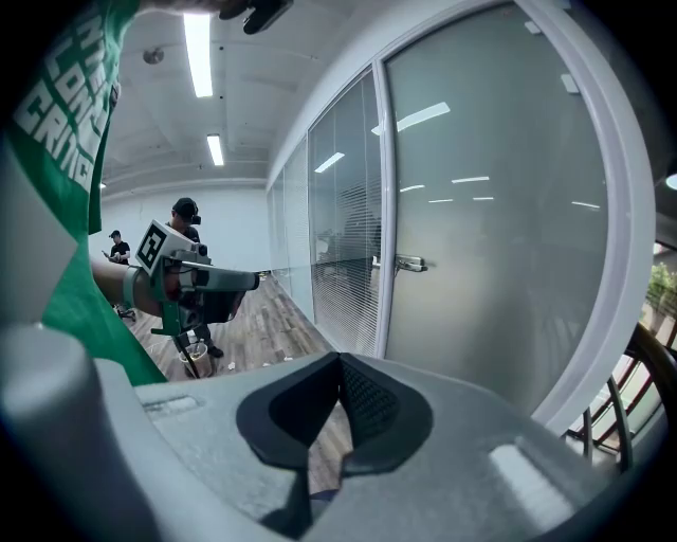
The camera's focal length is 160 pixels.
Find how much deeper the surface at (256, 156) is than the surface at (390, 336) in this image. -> That's about 8.5 ft.
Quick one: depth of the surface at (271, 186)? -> The surface at (271, 186) sits about 11.2 ft away.
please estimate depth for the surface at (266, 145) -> Close to 11.2 ft.
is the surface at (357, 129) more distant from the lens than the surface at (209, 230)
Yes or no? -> no
